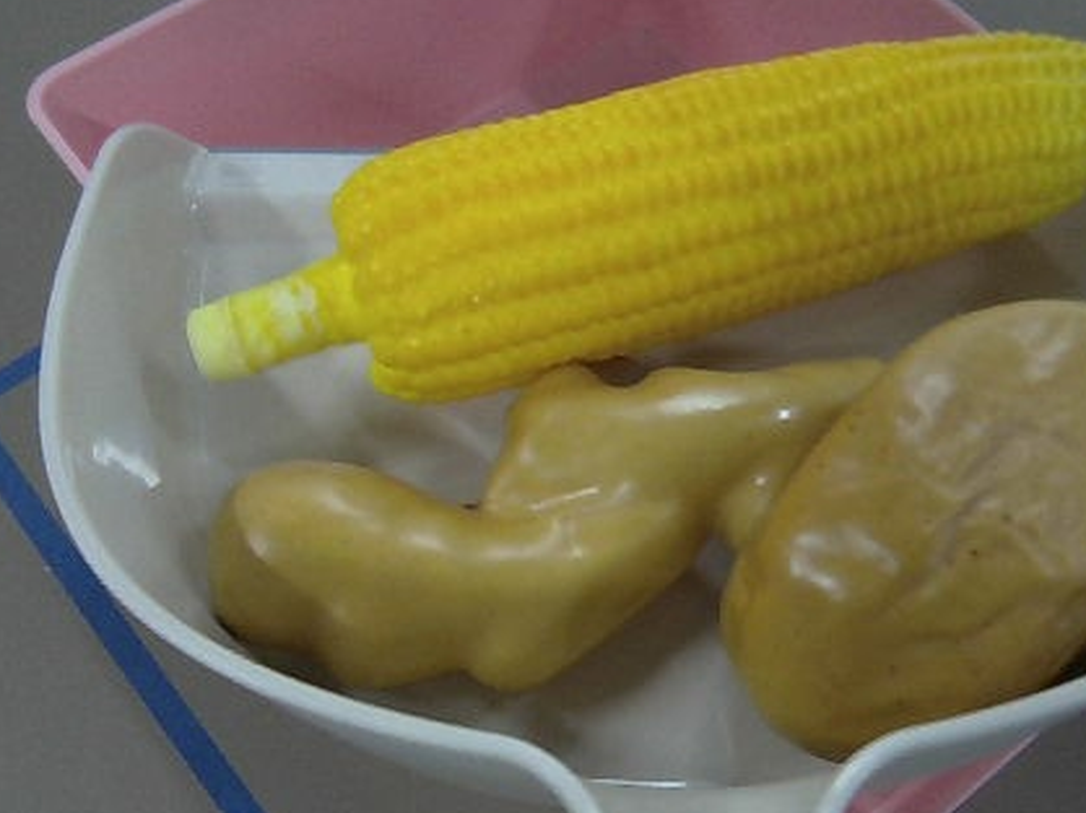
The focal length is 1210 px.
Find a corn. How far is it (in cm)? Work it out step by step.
Pixel: (689, 203)
Edges: (669, 81), (729, 323)
Span in the image = sqrt((729 - 669)**2 + (323 - 81)**2) = 249 px
True span ~ 4.1 cm
Distance from the camera = focal length * true span / span in the image = 1210 * 4.1 / 249 = 19.9 cm
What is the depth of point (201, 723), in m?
0.38
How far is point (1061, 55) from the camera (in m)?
0.21
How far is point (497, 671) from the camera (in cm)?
19.2
